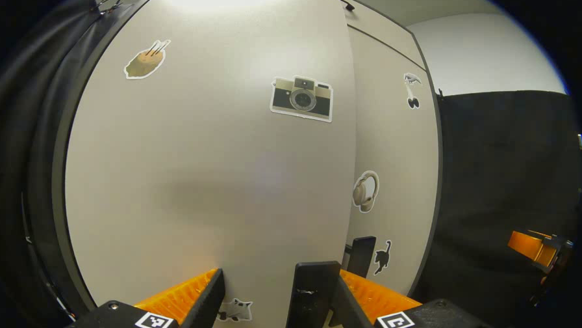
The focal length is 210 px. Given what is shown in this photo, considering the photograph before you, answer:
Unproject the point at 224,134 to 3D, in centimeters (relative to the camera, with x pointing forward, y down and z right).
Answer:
(13.0, -2.3, -4.3)

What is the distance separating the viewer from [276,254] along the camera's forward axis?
13.0cm

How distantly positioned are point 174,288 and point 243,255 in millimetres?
54

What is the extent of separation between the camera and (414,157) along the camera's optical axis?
0.906 feet

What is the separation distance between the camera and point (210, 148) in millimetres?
127

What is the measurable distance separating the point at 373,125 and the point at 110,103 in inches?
11.01

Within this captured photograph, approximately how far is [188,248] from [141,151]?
0.271 feet

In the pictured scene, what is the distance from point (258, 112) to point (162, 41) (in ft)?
0.392

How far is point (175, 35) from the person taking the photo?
0.416 ft

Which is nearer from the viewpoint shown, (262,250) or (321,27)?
(262,250)

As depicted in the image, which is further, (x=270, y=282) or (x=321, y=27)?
(x=321, y=27)

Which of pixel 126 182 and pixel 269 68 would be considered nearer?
pixel 126 182

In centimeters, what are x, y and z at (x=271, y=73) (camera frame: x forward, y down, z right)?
(14.2, -7.7, -1.3)

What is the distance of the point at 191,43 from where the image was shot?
13.0cm

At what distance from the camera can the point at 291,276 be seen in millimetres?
130

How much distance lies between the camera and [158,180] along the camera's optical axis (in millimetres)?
117

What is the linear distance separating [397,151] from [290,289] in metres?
0.234

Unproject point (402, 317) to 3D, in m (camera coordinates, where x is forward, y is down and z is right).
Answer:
(0.056, 0.073, 0.051)

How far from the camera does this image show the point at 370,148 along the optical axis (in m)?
0.242

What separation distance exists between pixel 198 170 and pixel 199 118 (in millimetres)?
40

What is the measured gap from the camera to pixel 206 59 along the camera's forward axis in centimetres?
13.2
